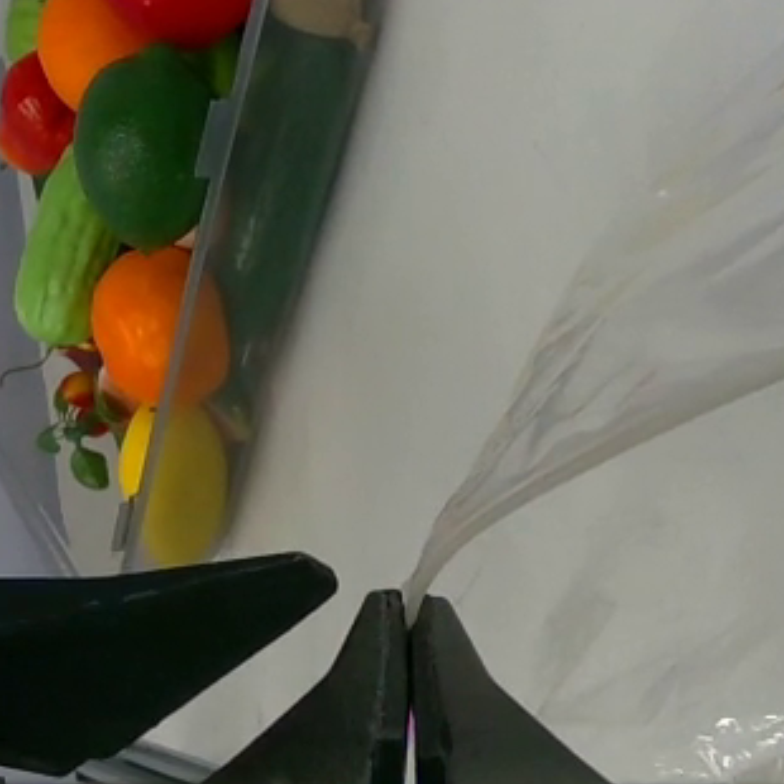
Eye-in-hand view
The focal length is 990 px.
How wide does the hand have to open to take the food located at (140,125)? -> 5.5 centimeters
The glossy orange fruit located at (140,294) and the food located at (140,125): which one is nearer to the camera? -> The food
